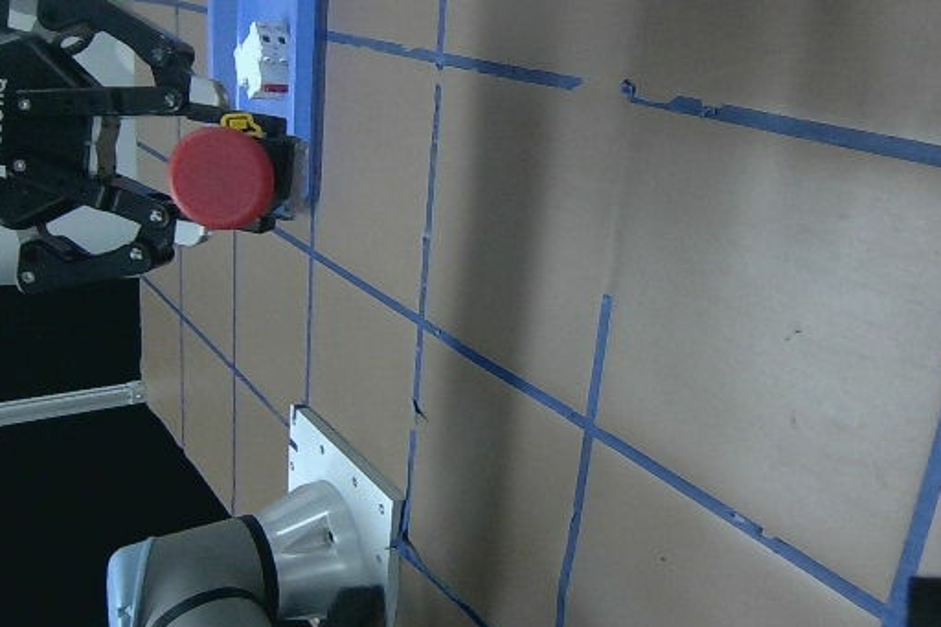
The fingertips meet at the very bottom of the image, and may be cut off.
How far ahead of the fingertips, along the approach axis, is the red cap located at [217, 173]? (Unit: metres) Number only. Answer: 0.211
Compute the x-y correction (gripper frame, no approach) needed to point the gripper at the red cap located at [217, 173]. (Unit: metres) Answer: left 0.166 / up 0.091
